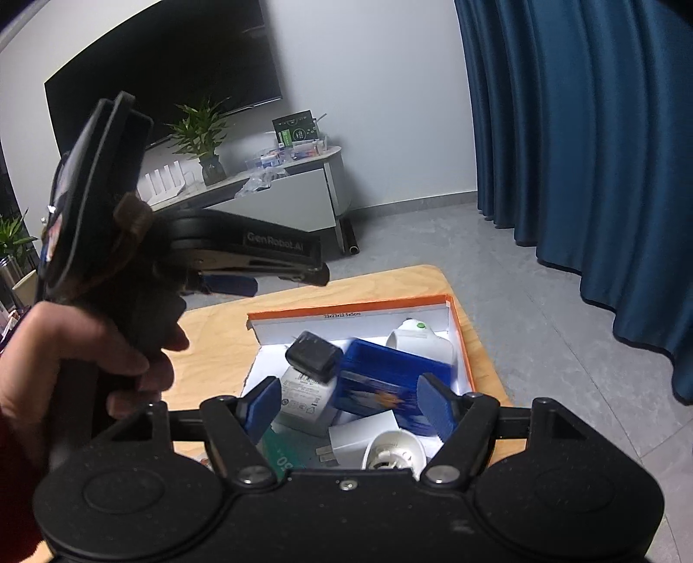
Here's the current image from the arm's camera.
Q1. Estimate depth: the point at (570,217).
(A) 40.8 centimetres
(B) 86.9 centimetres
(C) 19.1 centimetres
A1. (B) 86.9 centimetres

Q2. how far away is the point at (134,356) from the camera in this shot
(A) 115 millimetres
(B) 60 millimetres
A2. (A) 115 millimetres

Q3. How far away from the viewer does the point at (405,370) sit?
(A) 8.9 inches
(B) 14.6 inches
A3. (A) 8.9 inches

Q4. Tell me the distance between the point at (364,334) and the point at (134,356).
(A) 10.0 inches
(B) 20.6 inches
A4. (A) 10.0 inches

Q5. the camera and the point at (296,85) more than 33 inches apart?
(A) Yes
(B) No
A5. (A) Yes

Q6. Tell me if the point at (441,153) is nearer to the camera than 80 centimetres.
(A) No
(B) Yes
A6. (A) No

